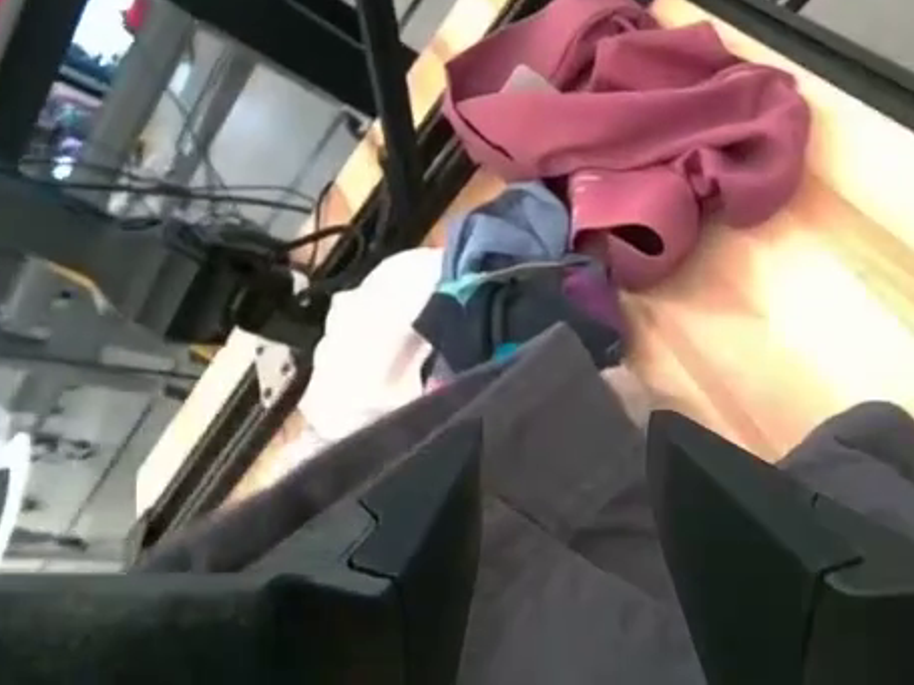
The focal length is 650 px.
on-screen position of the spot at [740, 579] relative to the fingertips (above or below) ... Below
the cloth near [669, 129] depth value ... 32.9 cm
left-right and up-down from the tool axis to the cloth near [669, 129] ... Right by 6.6 cm / up by 3.8 cm
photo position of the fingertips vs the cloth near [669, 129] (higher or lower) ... Lower
